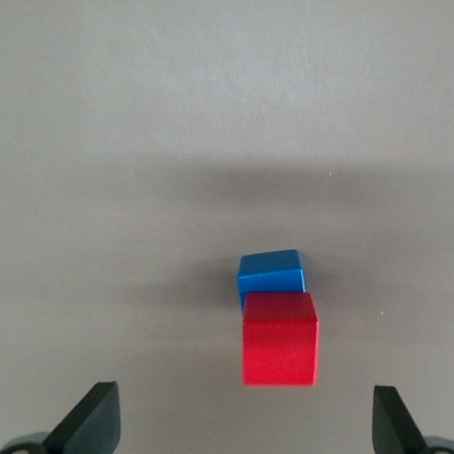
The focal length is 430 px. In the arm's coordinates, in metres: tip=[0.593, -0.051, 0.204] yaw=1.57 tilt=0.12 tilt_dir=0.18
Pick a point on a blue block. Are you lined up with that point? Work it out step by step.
Blue block: at (267, 271)
Spot straight below the gripper: (257, 260)
Offset right in the image ≈ 0.008 m
Offset up in the image ≈ -0.004 m
Image right, in the arm's axes = (cos(yaw), sin(yaw)) = (cos(1.57), sin(1.57)) = (0.001, 1.000)
Image up, in the arm's axes = (-sin(yaw), cos(yaw)) = (-1.000, 0.001)
Move = offset right × image right + offset up × image up = 0.008 × (0.001, 1.000) + (-0.004) × (-1.000, 0.001) = (0.004, 0.008) m
Goal = tip + move = (0.593, -0.051) + (0.004, 0.008) = (0.597, -0.043) m
Distance to move = √(0.004² + 0.008²) = 0.009 m
Lined up (within 0.02 m)? 0.009 < 0.02, so yes
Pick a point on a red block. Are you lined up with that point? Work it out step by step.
Red block: at (281, 325)
Spot straight below the gripper: (257, 260)
Offset right in the image ≈ 0.017 m
Offset up in the image ≈ -0.023 m
Image right, in the arm's axes = (cos(yaw), sin(yaw)) = (cos(1.57), sin(1.57)) = (0.001, 1.000)
Image up, in the arm's axes = (-sin(yaw), cos(yaw)) = (-1.000, 0.001)
Move = offset right × image right + offset up × image up = 0.017 × (0.001, 1.000) + (-0.023) × (-1.000, 0.001) = (0.023, 0.017) m
Goal = tip + move = (0.593, -0.051) + (0.023, 0.017) = (0.616, -0.034) m
Distance to move = √(0.023² + 0.017²) = 0.029 m
Lined up (within 0.02 m)? 0.029 ≥ 0.02, so no
